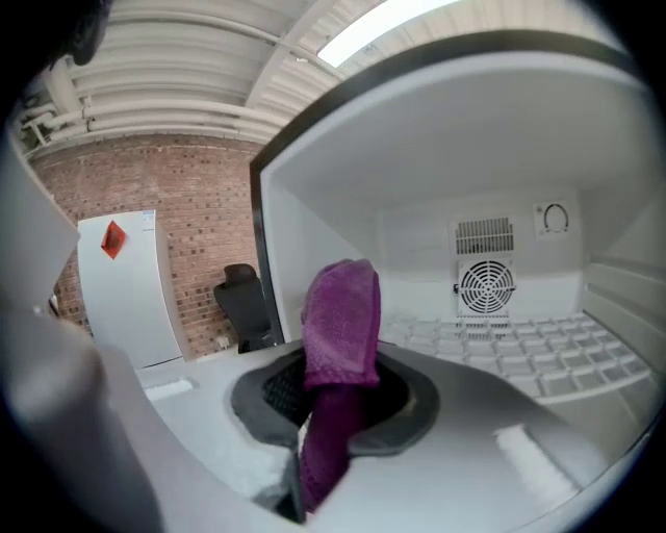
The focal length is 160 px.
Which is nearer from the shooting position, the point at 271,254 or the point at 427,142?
the point at 427,142

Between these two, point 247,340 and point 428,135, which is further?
point 247,340

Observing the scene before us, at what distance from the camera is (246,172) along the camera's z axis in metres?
1.297

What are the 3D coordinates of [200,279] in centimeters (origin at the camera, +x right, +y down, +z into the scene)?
(-112.6, 13.6, 105.7)

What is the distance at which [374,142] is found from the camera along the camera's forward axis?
76mm

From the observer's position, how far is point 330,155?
3.43 inches

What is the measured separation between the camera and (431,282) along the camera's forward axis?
0.223m

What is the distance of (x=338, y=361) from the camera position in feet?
0.236

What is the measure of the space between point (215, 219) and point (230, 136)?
2.810 ft

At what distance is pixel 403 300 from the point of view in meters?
0.257

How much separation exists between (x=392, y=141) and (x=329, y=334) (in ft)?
0.377

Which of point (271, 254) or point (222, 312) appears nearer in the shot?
point (271, 254)

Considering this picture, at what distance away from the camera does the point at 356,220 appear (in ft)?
0.682

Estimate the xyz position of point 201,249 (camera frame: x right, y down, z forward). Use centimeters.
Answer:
(-112.2, -11.5, 106.6)

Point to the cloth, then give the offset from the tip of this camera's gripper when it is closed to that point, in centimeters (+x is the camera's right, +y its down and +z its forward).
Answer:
[342,323], offset (1.1, -2.0, -2.4)

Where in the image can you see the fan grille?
(485, 281)

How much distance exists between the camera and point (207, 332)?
41.75 inches

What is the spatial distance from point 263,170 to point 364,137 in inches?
3.06

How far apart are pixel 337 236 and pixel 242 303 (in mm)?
1223
